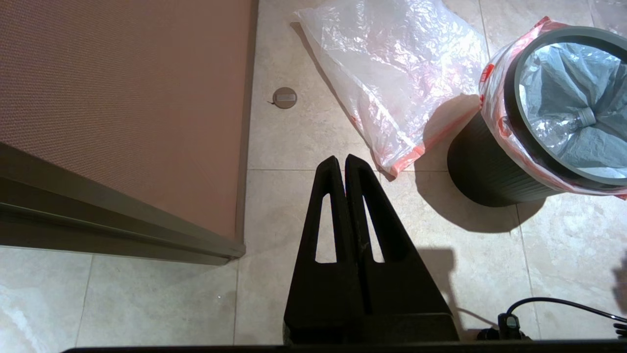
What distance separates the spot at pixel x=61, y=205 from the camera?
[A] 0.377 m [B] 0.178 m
[B]

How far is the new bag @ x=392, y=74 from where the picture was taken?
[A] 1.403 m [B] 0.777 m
[B]

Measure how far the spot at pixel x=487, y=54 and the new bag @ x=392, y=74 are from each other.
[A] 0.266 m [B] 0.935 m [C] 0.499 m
[A]

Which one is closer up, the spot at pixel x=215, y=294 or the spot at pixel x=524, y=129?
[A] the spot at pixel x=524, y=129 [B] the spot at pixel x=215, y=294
[A]

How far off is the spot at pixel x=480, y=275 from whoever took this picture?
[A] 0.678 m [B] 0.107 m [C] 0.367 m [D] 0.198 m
[A]

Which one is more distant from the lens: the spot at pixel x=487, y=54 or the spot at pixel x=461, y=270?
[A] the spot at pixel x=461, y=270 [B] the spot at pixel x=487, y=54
[B]

